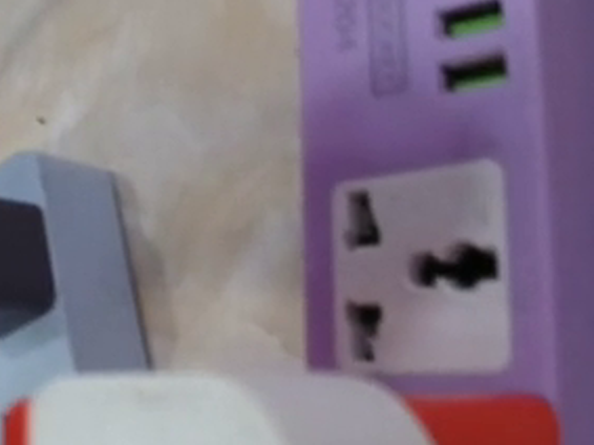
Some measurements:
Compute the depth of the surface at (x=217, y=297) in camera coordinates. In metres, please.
0.248 m.

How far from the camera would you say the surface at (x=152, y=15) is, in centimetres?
27.2 cm.

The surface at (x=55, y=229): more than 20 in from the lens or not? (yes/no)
No.

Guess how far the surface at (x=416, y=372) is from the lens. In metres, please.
0.177 m.

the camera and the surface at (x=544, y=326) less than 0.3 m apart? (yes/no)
Yes.

